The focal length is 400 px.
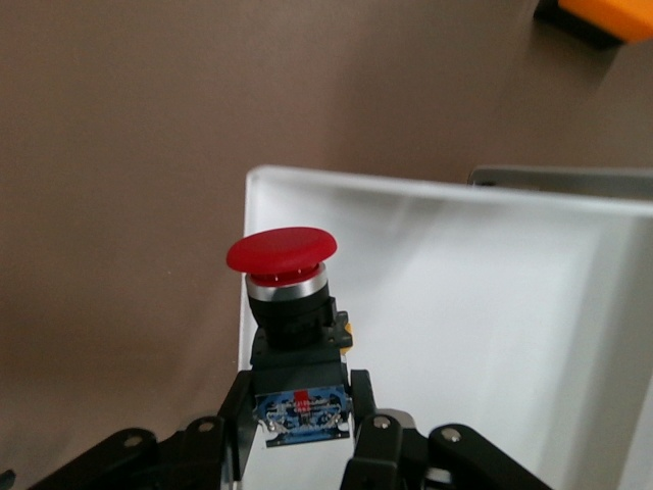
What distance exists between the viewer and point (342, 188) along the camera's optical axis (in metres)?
0.221

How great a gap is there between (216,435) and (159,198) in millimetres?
279

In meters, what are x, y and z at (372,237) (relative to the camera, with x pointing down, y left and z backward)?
(-0.005, -0.026, -0.234)

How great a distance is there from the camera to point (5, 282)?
0.351 metres

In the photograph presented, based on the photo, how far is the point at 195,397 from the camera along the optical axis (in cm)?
40.0

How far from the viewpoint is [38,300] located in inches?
14.09

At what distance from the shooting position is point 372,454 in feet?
0.318

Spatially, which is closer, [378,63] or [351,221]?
[351,221]

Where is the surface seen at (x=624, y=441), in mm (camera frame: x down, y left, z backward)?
(116, -175, -232)

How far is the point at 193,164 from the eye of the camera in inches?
13.46

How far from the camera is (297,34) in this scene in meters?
0.324

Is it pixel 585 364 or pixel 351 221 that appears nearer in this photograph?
pixel 351 221

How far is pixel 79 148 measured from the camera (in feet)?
1.079

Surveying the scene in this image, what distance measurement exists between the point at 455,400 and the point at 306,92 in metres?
0.270

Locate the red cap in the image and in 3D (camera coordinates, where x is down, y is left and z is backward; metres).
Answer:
[283, 250], at (0.001, 0.015, -0.133)

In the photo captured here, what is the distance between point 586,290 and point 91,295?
0.397 meters

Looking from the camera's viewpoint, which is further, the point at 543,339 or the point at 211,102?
the point at 211,102

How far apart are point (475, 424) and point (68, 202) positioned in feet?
1.229
